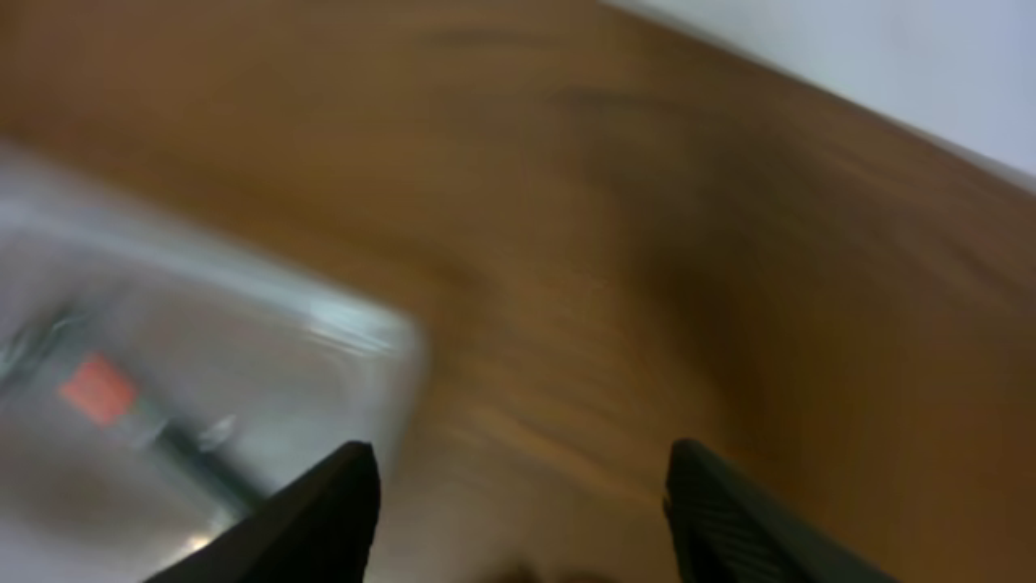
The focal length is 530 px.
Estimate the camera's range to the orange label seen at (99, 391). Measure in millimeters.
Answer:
Around 312mm.
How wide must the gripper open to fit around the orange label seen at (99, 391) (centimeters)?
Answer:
It measures about 3.8cm.
